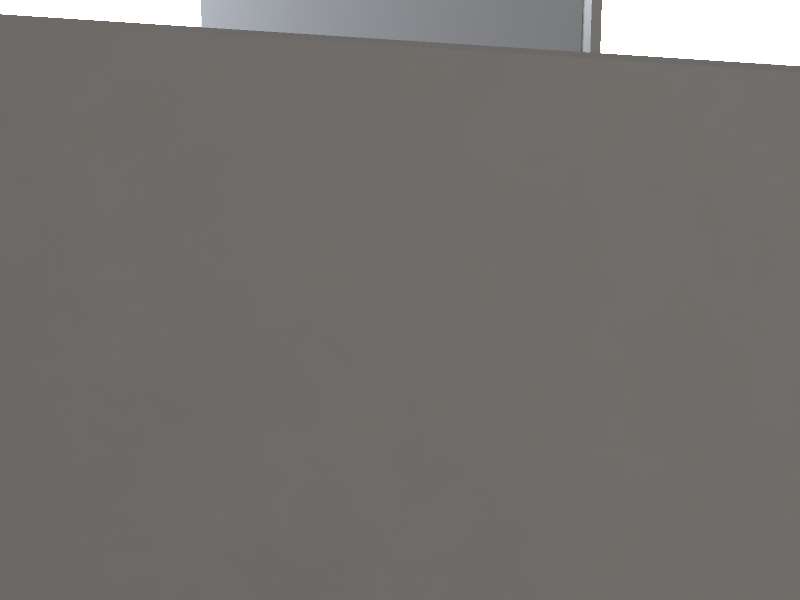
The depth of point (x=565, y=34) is 1.4 metres.
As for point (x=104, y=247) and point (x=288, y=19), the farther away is point (x=288, y=19).
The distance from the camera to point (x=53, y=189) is 1.5 metres.
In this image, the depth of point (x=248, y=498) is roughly 1.5 metres.
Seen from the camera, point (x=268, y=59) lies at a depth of 1.4 metres.
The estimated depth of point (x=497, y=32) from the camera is 1.4 metres.
